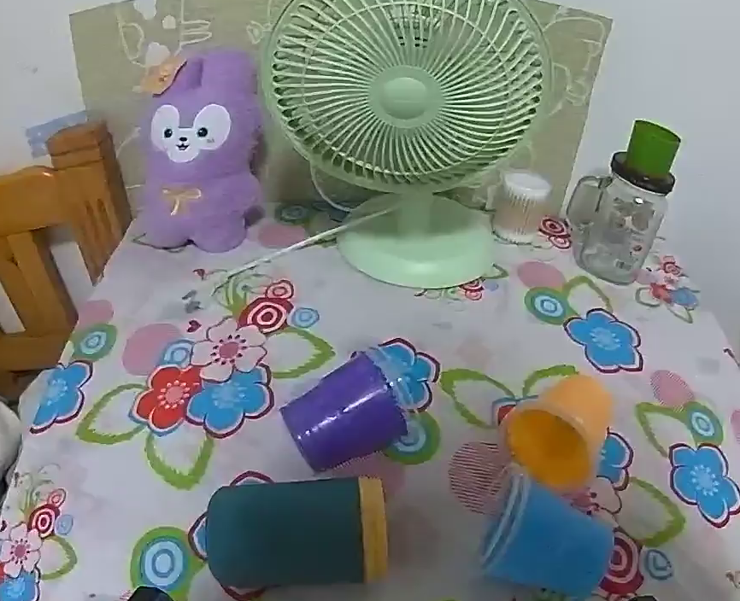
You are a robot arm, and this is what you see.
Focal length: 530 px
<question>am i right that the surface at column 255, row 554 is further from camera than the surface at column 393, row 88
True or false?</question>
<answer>false</answer>
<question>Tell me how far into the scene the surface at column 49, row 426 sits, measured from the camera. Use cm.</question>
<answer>38.9</answer>
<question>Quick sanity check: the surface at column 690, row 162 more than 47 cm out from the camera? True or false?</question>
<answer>true</answer>
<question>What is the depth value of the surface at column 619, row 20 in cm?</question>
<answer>50.3</answer>
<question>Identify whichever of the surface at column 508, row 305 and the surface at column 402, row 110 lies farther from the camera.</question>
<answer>surface at column 508, row 305</answer>
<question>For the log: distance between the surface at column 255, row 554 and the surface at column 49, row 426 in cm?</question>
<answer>25.0</answer>
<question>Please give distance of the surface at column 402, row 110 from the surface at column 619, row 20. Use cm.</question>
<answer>35.0</answer>
